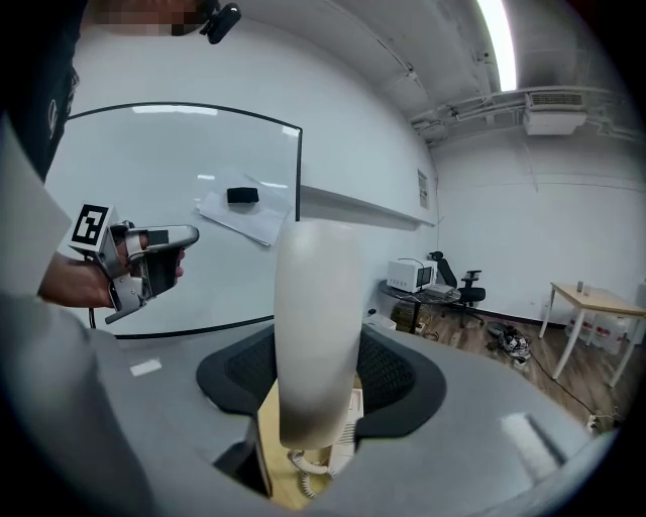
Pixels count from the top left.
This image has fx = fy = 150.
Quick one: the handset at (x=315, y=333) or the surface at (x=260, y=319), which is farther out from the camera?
the surface at (x=260, y=319)
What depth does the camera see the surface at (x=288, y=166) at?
approximately 61.1 centimetres
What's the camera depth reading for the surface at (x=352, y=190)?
approximately 106.1 centimetres
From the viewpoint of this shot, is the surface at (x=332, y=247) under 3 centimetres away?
no
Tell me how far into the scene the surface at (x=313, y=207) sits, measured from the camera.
approximately 105.5 centimetres
